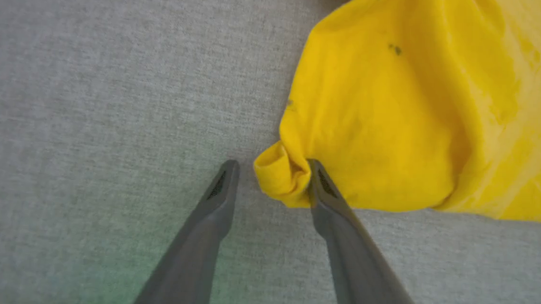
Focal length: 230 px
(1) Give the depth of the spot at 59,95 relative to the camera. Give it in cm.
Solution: about 9.0 centimetres
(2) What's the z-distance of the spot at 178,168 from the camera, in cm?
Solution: about 9.3 centimetres
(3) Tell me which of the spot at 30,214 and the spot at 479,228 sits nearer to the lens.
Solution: the spot at 30,214
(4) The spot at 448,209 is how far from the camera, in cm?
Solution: about 10.2 centimetres
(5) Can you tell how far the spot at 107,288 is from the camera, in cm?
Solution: about 8.3 centimetres
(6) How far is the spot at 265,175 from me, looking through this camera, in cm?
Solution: about 9.1 centimetres
